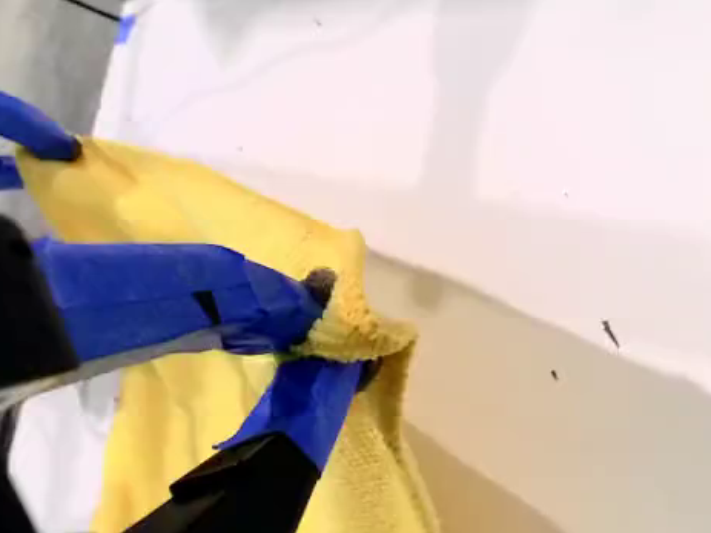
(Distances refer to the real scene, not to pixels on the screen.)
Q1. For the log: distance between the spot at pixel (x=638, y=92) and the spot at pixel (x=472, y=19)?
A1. Between the spot at pixel (x=638, y=92) and the spot at pixel (x=472, y=19), the distance is 0.09 m.

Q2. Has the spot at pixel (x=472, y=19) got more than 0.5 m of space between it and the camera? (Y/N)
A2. N.

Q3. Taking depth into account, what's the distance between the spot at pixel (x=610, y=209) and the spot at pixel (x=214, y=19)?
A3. A string stretched from the spot at pixel (x=610, y=209) to the spot at pixel (x=214, y=19) would measure 0.35 m.

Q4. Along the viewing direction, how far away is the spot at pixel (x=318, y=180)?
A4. The camera depth at the spot at pixel (x=318, y=180) is 0.34 m.

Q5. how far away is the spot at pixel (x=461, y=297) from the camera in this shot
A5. In this image, the depth of the spot at pixel (x=461, y=297) is roughly 0.25 m.

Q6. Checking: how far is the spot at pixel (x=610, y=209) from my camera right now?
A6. The spot at pixel (x=610, y=209) sits 0.20 m from the camera.

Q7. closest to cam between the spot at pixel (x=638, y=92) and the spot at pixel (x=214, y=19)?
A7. In the comparison between the spot at pixel (x=638, y=92) and the spot at pixel (x=214, y=19), the closer to the camera is the spot at pixel (x=638, y=92).

